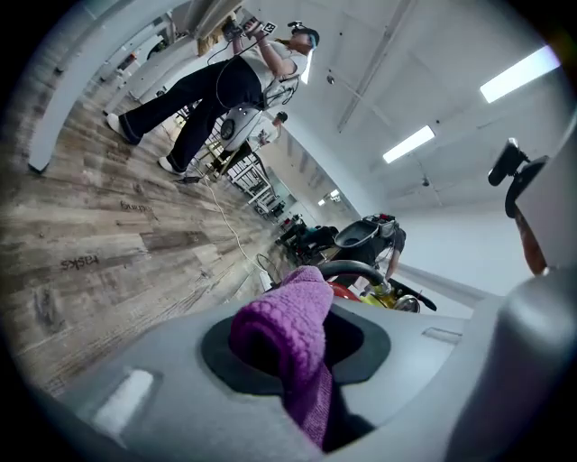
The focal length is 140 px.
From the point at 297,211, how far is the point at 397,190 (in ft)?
10.965

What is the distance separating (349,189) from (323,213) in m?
1.703

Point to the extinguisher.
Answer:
(342, 291)

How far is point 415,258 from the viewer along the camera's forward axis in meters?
1.733

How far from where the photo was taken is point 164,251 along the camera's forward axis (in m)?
0.383

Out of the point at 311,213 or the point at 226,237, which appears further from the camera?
the point at 311,213

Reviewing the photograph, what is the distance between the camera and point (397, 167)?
2.553m

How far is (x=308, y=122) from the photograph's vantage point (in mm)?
3419

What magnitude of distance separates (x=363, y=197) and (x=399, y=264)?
2.157 meters

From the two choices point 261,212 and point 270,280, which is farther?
point 261,212

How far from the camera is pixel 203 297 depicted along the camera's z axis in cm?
41.2

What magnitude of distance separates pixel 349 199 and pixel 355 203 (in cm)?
20.9

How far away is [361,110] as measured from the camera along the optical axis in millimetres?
2337

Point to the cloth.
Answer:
(290, 333)

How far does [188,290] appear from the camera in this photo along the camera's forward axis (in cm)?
37.8

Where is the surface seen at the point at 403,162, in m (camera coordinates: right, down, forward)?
(2.444, -1.415, 2.326)

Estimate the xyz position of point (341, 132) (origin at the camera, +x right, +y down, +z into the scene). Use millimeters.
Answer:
(1450, -2777, 3380)

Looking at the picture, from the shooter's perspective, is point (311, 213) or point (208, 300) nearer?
point (208, 300)

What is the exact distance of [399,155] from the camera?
76.07 inches
